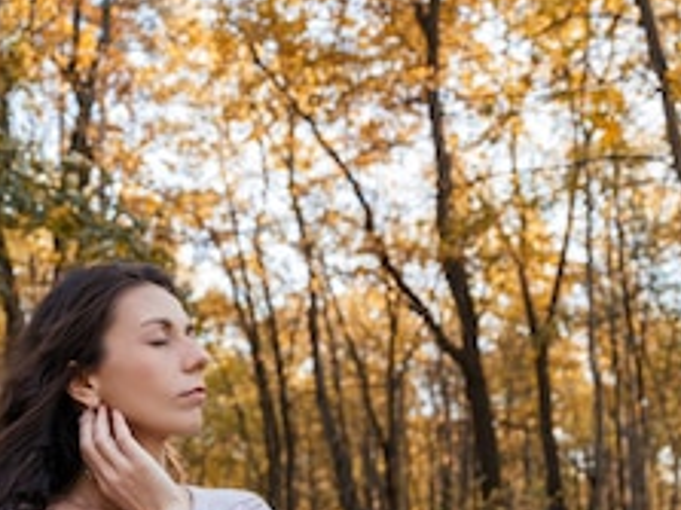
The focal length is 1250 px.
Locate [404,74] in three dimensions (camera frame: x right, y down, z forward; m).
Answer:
(0.81, -2.33, 16.83)

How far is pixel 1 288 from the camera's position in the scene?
34.0ft

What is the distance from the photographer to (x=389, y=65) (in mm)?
17470

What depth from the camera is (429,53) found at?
16.8 metres

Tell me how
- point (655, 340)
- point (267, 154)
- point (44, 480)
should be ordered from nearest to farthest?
1. point (44, 480)
2. point (267, 154)
3. point (655, 340)

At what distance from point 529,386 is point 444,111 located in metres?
15.1

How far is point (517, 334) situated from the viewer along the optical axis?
2761cm

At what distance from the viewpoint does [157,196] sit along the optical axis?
71.1ft

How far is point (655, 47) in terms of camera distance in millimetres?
7601

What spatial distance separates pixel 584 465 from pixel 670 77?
98.5ft

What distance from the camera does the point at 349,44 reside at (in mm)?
17682

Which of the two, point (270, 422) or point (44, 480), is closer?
point (44, 480)

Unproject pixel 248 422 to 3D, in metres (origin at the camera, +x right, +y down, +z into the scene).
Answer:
(-2.31, 4.21, 31.03)

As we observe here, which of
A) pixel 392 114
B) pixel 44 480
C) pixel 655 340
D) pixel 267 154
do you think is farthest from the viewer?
pixel 655 340

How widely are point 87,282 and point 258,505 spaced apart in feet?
1.49

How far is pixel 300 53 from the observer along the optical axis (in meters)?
17.9

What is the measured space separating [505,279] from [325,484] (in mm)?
15722

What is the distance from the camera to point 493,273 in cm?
2118

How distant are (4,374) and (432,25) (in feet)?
49.7

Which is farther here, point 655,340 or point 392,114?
point 655,340

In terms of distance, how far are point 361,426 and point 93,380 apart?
32909 mm

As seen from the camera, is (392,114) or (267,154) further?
(267,154)

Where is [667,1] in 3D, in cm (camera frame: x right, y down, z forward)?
(429, -331, 1745)
